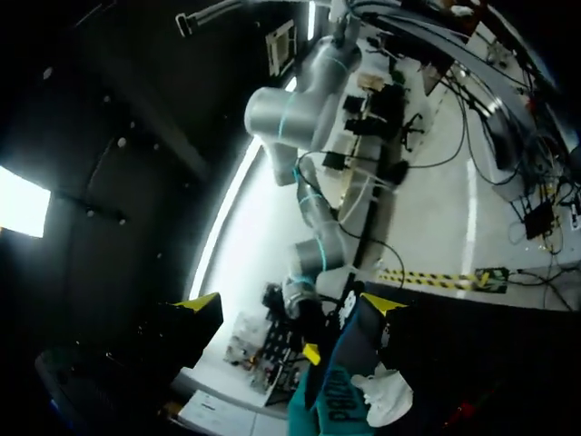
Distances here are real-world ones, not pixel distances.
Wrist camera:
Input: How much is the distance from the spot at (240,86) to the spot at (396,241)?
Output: approx. 410 cm
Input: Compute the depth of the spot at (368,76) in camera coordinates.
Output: approx. 256 cm
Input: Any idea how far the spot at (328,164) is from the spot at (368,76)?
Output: approx. 197 cm
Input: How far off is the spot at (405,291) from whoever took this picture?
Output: approx. 50 cm
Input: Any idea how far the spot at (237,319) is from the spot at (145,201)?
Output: approx. 247 cm
